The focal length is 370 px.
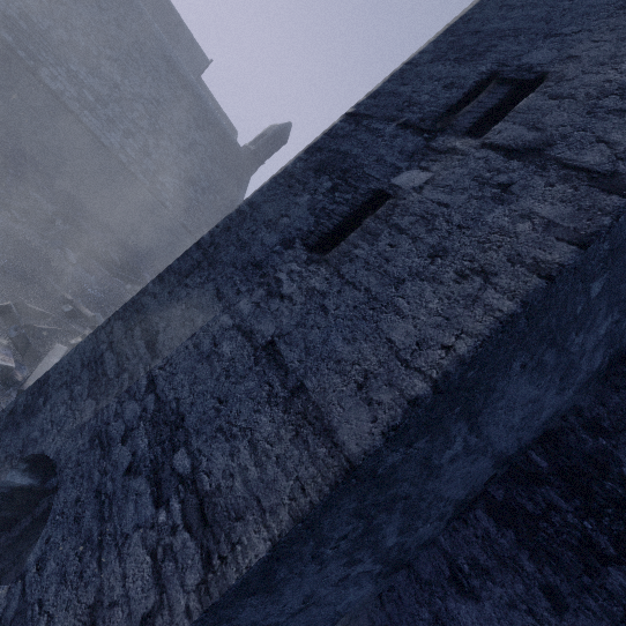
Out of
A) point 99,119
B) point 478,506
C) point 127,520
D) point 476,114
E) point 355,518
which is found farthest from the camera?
point 99,119

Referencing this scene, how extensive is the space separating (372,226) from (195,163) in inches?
876

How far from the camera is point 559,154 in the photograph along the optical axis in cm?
261

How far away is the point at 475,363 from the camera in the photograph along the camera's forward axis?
215 centimetres

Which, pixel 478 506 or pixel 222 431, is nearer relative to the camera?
pixel 222 431

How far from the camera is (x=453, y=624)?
3.34 meters

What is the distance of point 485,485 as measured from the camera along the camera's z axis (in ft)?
12.1

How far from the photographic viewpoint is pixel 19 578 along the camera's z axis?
109 inches

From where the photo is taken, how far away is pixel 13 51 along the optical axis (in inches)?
564

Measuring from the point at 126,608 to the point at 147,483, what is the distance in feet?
2.34

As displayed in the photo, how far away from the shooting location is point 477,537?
11.8ft

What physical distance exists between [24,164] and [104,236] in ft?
11.4

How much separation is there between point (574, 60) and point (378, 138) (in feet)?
5.68

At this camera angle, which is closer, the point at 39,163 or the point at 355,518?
the point at 355,518

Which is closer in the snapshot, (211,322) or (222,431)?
(222,431)

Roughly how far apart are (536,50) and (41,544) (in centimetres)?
597

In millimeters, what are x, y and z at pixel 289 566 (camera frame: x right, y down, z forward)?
(-144, 1548, 2272)

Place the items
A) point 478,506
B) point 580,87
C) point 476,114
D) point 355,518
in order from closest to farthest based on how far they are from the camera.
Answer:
point 355,518
point 580,87
point 476,114
point 478,506

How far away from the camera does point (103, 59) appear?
17.7 metres

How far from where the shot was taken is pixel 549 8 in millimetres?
3716

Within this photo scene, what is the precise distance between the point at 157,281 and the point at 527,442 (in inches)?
171

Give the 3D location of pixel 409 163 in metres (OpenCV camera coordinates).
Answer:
(0.88, -1.37, 3.37)

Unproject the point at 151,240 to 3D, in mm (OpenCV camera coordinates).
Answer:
(-9007, -4058, 20702)
